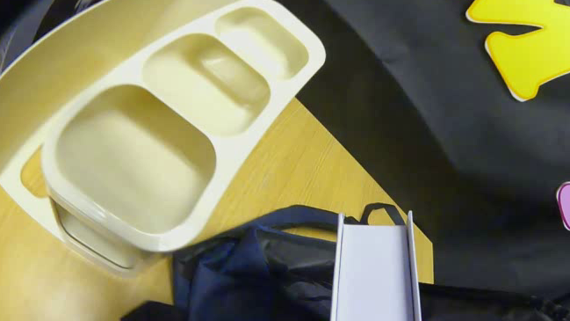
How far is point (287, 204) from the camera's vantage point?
0.390 m

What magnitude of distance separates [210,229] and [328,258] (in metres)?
0.136

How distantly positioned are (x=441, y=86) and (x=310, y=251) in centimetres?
36.4

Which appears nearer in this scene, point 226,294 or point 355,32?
point 226,294

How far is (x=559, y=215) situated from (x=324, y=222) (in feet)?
1.705

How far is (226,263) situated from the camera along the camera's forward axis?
9.48 inches

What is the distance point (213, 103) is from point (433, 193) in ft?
1.649

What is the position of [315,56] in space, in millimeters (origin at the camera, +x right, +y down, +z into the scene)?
(21, -108, 239)

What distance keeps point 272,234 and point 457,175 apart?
39.9 centimetres

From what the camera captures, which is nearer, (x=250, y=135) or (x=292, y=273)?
(x=250, y=135)

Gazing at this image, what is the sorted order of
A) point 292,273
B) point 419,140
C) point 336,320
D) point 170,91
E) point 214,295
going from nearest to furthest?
1. point 336,320
2. point 170,91
3. point 214,295
4. point 292,273
5. point 419,140

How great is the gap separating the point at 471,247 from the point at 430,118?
0.403m

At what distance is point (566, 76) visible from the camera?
280mm

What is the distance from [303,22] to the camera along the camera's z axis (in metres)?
0.411

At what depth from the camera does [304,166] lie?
17.96 inches

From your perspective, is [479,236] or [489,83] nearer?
[489,83]

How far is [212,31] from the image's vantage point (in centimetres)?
18.8

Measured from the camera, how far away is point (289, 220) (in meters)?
0.340

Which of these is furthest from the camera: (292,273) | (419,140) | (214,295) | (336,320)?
(419,140)

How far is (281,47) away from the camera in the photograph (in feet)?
0.754

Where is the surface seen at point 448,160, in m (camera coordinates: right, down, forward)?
(0.301, -0.010, 0.457)

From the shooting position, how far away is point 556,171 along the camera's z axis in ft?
1.141

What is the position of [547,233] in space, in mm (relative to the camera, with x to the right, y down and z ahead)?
(589, 165, 403)
